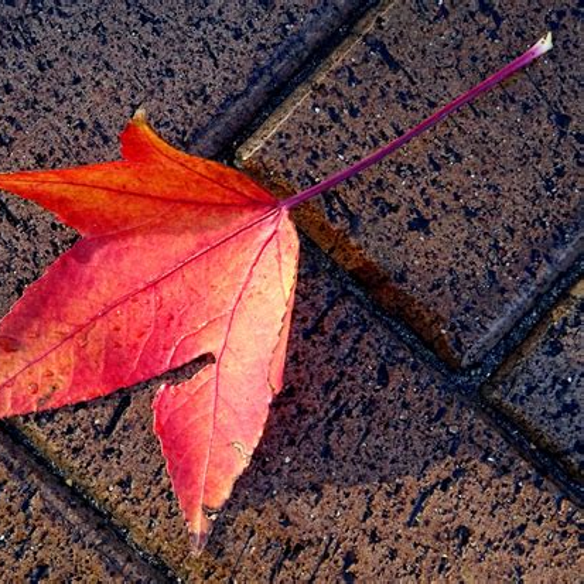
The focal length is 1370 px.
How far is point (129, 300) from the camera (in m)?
0.352
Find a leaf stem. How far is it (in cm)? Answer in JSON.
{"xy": [423, 126], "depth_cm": 37.2}
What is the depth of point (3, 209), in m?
0.396
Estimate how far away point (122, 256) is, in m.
0.351
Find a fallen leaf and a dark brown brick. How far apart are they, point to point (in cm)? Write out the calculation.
Fallen leaf: at (163, 299), depth ≈ 35.3 cm
Dark brown brick: at (333, 467), depth ≈ 39.4 cm
Difference in the image plane ≈ 6.7 cm
Depth difference = 39.4 − 35.3 = 4.1 cm
Straight-line distance = √(difference in the image plane² + depth difference²) = √(6.7² + 4.1²) = 7.9 cm
